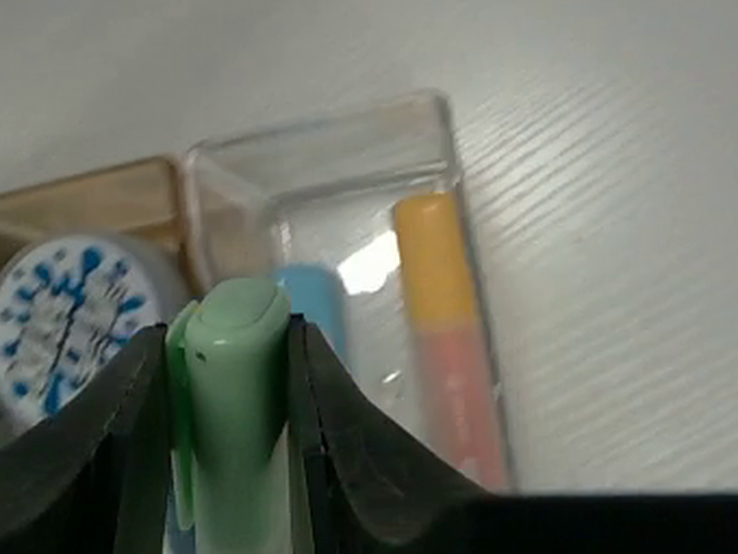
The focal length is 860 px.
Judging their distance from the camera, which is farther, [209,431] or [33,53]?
[33,53]

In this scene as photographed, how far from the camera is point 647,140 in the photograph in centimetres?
28.7

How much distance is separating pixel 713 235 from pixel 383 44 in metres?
0.13

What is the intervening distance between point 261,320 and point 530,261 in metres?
0.17

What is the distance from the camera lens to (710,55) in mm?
286

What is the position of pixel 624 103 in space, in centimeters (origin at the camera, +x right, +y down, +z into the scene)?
(8.3, -5.7, 28.9)

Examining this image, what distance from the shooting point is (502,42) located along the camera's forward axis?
29.9 centimetres

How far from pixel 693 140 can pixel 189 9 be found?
0.19m

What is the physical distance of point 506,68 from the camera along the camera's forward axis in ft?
0.98

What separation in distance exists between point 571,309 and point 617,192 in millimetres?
41

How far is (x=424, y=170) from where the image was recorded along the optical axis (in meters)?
0.30

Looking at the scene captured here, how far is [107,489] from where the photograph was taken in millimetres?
86

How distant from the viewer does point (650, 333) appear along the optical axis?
0.28 m

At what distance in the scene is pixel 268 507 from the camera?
0.480 ft

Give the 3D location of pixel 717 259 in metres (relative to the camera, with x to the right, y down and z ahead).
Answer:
(0.107, -0.006, 0.280)

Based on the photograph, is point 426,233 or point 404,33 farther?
point 404,33

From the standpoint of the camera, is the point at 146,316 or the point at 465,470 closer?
the point at 146,316

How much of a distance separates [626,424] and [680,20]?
13.1 centimetres

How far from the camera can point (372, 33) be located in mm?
309

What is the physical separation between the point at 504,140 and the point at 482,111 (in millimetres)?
12

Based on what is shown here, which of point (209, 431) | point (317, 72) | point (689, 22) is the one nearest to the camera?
point (209, 431)

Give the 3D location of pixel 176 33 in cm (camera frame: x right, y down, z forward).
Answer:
(-7.5, -9.5, 32.4)

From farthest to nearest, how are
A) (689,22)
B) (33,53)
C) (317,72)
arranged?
(33,53) → (317,72) → (689,22)
